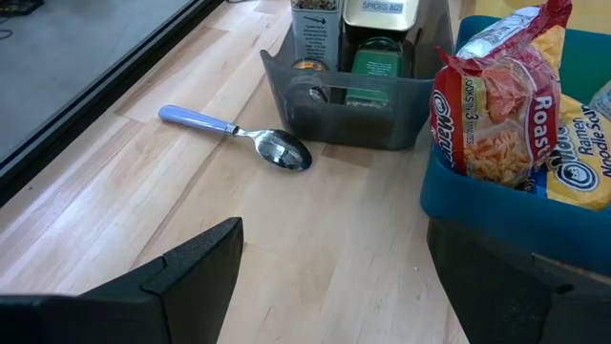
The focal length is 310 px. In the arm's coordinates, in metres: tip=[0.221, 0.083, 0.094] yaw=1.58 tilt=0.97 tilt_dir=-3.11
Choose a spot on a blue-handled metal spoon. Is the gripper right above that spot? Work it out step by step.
Blue-handled metal spoon: pixel (282, 149)
Spot straight below the gripper: (333, 305)
Error right in the picture ~ -0.037 m
Error up in the picture ~ 0.121 m
Picture right, in the arm's axes = (cos(yaw), sin(yaw)) = (cos(1.58), sin(1.58)) = (-0.009, 1.000)
Picture up, in the arm's axes = (-sin(yaw), cos(yaw)) = (-1.000, -0.009)
Move = error right * picture right + error up * picture up = -0.037 * (-0.009, 1.000) + 0.121 * (-1.000, -0.009) = (-0.121, -0.038) m
Target = tip + move = (0.221, 0.083) + (-0.121, -0.038) = (0.100, 0.045) m
Length of the move = sqrt((-0.121)**2 + (-0.038)**2) = 0.127 m
Lined up (within 0.02 m)? 0.127 >= 0.02, so no
